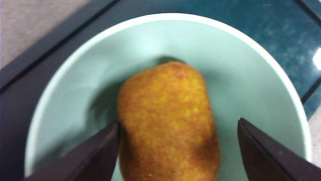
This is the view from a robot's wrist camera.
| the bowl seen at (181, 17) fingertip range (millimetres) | 54 |
